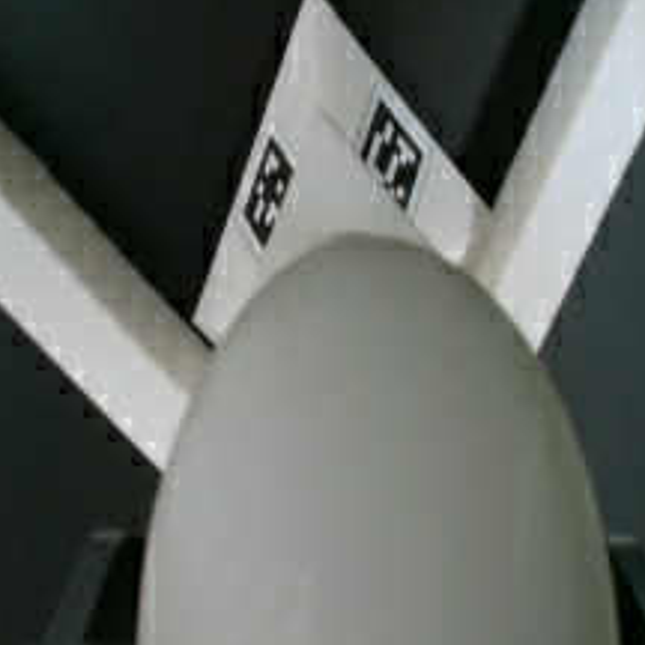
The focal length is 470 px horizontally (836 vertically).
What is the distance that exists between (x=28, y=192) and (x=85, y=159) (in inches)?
0.91

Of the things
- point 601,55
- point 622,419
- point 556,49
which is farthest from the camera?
point 622,419

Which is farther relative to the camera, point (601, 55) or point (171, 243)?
point (171, 243)

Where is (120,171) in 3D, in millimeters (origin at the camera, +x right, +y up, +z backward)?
(-80, 34, -189)

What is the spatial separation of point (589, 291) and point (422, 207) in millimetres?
78

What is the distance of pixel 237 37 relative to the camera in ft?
0.587

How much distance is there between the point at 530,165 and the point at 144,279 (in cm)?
15.1

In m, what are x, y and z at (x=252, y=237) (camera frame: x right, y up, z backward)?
(-0.026, 0.018, -0.177)

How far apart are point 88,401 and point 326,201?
13.5 cm

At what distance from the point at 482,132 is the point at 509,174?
0.014 meters

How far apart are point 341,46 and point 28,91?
122 millimetres

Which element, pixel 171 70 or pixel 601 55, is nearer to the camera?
pixel 601 55

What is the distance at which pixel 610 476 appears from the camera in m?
0.206

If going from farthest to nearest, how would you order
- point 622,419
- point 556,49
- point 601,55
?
point 622,419, point 556,49, point 601,55

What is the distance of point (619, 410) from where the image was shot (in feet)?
0.660

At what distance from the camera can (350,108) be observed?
16.7 centimetres

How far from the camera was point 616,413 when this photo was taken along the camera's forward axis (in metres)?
0.201

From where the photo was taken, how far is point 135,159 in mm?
188

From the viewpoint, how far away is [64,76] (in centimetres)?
18.3

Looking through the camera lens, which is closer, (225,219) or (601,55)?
(601,55)

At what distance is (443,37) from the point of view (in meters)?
0.177

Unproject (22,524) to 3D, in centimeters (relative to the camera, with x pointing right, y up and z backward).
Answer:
(-13.6, -5.1, -21.6)

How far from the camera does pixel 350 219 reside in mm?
127
